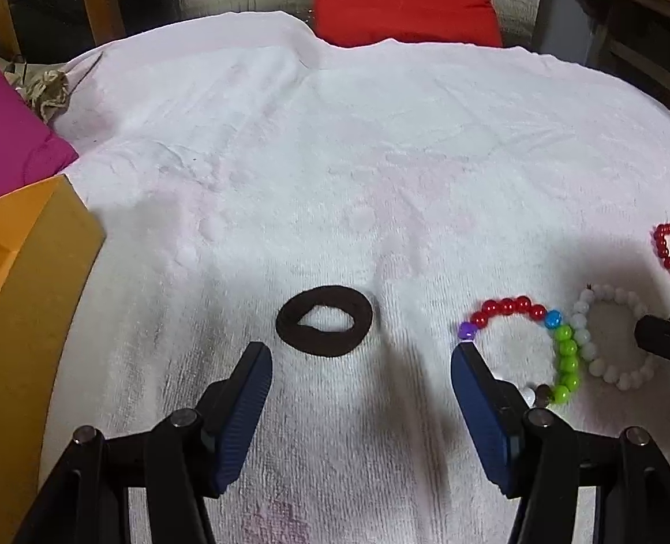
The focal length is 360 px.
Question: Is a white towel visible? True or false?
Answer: True.

